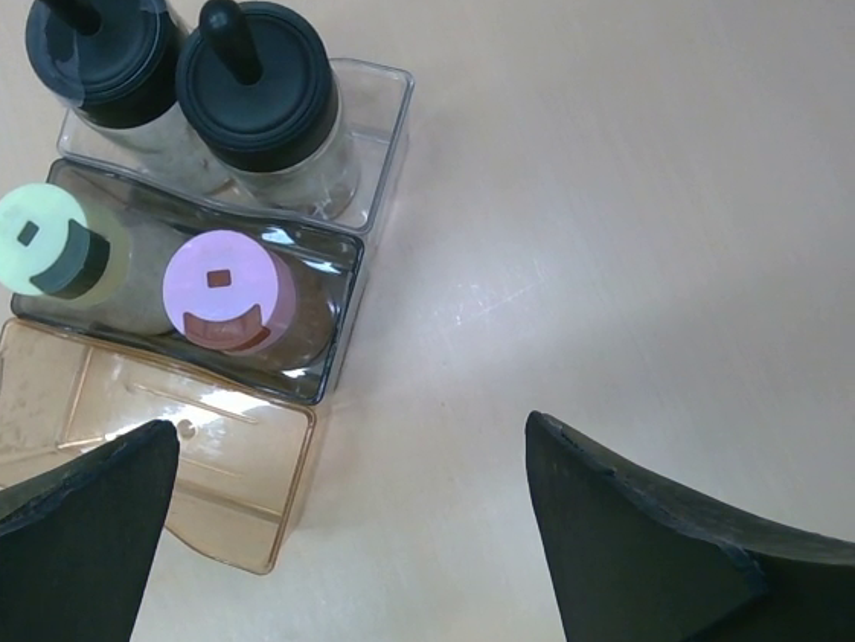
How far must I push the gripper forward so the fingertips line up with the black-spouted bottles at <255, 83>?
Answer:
Something like 148 mm.
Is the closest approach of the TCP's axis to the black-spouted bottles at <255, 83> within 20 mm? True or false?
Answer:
False
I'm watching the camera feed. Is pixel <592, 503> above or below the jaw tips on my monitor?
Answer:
In the picture, pixel <592, 503> is below the jaw tips.
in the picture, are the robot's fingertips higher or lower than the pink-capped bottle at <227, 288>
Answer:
In the picture, the robot's fingertips appear lower than the pink-capped bottle at <227, 288>.
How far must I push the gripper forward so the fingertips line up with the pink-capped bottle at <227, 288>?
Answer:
87 mm in the pointing direction.
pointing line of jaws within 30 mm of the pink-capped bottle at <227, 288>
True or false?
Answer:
False
